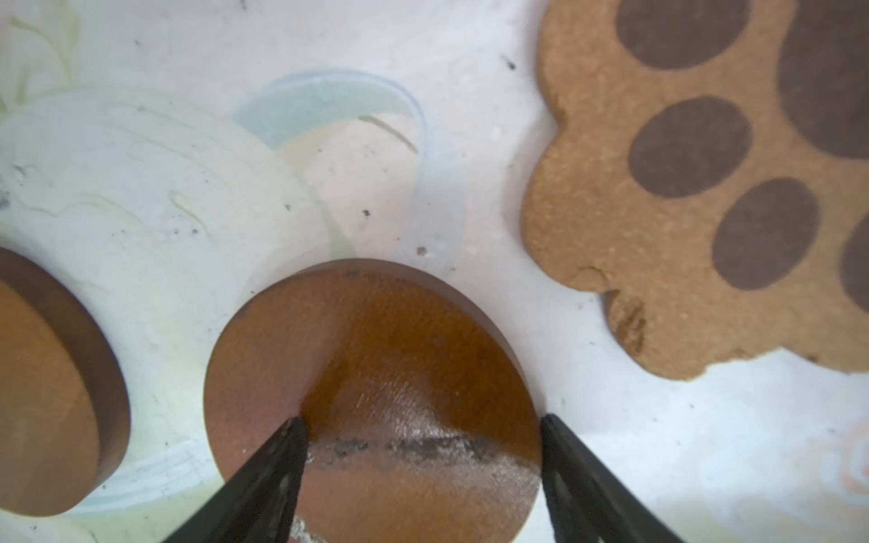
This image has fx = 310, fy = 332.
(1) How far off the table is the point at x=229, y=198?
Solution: 0.0 cm
